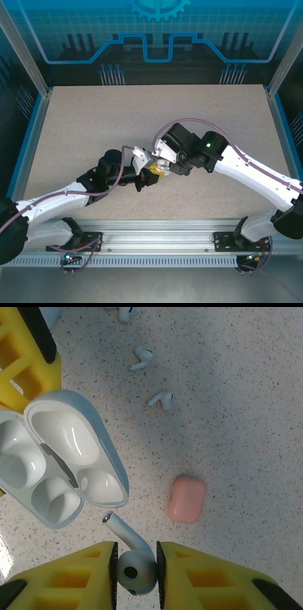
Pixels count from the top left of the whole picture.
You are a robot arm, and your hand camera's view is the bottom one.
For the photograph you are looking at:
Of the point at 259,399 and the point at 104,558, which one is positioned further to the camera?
the point at 259,399

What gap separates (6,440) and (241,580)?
79 millimetres

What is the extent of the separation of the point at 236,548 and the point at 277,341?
0.307 metres

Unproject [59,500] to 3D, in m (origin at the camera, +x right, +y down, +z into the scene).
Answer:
(-0.039, 0.018, 0.101)

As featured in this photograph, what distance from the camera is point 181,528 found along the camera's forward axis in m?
0.336

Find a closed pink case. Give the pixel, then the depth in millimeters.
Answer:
[186, 498], 311 millimeters

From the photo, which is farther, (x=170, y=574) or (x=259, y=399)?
(x=259, y=399)

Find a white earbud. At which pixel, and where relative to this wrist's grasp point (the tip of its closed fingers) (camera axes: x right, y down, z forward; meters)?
[127,540], offset (-0.004, -0.004, 0.002)

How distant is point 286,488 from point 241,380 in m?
0.183

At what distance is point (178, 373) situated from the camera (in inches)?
12.44

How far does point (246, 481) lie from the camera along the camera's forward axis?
0.369 metres

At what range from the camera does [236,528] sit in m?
0.370

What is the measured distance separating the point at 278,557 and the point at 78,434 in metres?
0.433

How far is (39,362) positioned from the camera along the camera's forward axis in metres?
0.078

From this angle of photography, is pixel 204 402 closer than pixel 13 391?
No

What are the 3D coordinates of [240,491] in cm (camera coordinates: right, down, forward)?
(12.9, 4.7, 36.7)

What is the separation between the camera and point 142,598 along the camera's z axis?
32.3 cm

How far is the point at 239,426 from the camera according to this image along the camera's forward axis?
35.7cm

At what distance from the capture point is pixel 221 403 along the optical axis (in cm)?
34.3
